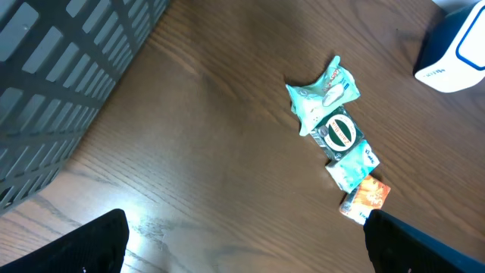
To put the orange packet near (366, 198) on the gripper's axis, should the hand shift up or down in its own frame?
It's down in the gripper's frame.
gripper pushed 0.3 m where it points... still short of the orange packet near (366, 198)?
No
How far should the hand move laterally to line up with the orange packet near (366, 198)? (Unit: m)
0.191 m to the right, roughly.
